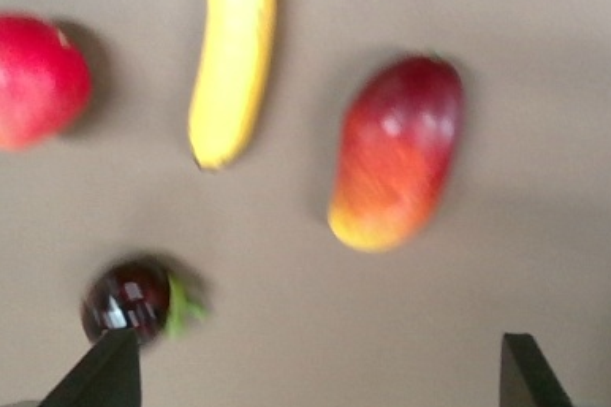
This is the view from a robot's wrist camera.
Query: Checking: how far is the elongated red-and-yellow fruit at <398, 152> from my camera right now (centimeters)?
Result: 33.3 centimeters
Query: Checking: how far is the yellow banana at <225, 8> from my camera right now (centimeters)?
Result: 34.2 centimeters
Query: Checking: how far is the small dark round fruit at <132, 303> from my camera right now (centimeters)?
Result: 37.6 centimeters
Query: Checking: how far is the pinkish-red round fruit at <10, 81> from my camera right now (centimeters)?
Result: 33.4 centimeters
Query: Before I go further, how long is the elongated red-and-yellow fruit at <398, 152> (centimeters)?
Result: 11.4 centimeters
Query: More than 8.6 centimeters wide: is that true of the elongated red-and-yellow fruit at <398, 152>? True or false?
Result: false
